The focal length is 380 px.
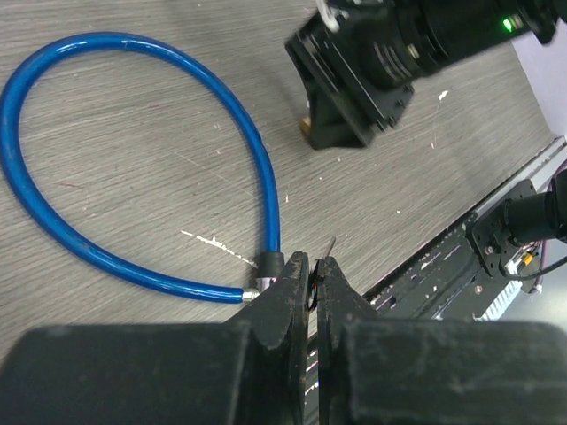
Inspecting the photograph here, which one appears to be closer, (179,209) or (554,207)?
(179,209)

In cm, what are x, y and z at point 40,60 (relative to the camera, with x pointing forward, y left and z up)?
(26.3, 15.8, 9.9)

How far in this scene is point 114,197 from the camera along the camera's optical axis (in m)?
0.28

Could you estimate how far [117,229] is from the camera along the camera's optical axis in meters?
0.27

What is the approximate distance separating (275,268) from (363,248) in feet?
0.38

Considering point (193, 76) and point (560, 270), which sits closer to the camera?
point (193, 76)

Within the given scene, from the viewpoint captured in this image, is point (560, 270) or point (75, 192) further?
point (560, 270)

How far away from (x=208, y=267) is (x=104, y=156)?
0.11 metres

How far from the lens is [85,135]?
10.80 inches

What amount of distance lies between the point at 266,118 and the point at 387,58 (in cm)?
13.5

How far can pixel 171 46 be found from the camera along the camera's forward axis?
321 millimetres

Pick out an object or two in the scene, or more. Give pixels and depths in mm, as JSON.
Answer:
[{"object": "key", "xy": [331, 245], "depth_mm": 357}]

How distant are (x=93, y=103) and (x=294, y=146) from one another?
16.6 cm

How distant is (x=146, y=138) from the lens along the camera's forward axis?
295mm

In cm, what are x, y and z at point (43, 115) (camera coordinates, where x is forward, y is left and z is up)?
(26.5, 15.7, 6.4)

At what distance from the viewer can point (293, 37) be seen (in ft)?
0.85

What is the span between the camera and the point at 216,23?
0.35 m

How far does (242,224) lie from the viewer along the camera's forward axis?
31.7cm
